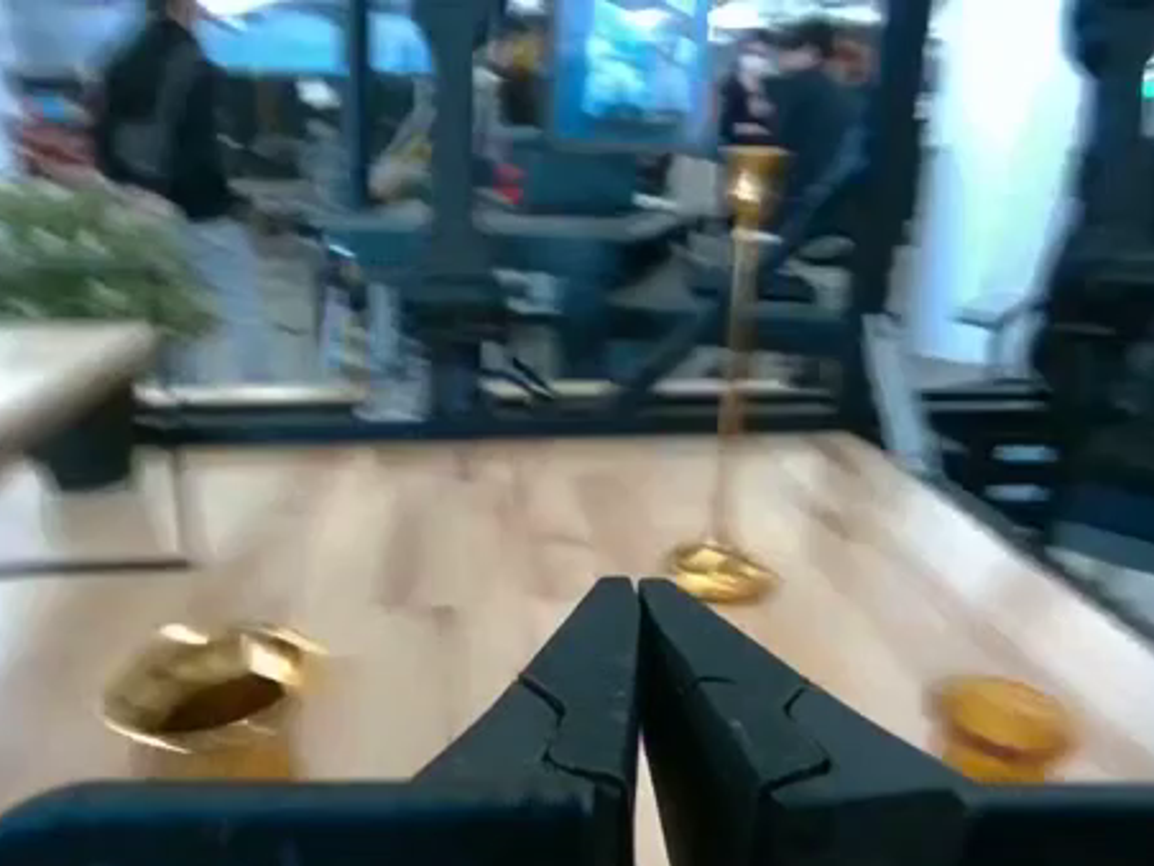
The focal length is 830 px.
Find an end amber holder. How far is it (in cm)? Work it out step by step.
Pixel: (1004, 724)
Endpoints: (940, 730), (1073, 730)
Apparent span = 1073 − 940 = 133 px
Actual span ≈ 3.6 cm
Distance = focal length × actual span / apparent span = 830 × 3.6 / 133 = 22.5 cm
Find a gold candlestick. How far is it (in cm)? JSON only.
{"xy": [721, 576], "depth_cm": 48.3}
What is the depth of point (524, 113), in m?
1.091
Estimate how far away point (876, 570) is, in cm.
51.0
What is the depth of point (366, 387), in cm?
77.1
